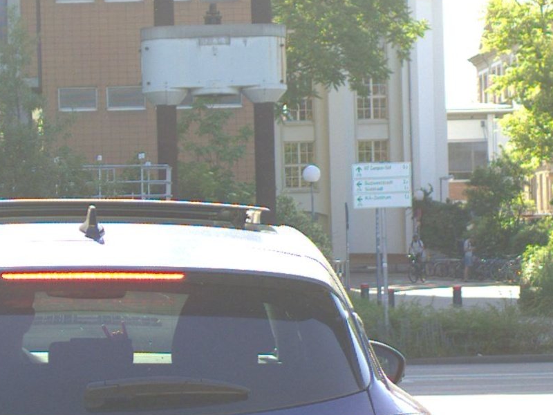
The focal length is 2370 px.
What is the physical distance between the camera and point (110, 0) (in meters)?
79.5

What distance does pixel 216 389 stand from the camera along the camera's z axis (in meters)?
4.89

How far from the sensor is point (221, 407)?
494 cm

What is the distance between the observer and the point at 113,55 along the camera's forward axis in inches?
3129

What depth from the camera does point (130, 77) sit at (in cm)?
7953

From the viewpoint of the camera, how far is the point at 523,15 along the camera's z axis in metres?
79.4

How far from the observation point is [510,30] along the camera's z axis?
80017mm

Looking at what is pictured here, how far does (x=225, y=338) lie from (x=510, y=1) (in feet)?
248

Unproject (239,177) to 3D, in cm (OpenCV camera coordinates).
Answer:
(-106, -85, 6761)

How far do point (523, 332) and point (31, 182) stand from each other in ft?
28.9

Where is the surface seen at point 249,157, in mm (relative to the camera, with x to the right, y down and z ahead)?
(-762, -1395, 66547)

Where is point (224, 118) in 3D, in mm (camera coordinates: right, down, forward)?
(-1472, -2506, 67247)

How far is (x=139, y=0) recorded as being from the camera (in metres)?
79.6

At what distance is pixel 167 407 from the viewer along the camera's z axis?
4.92 metres
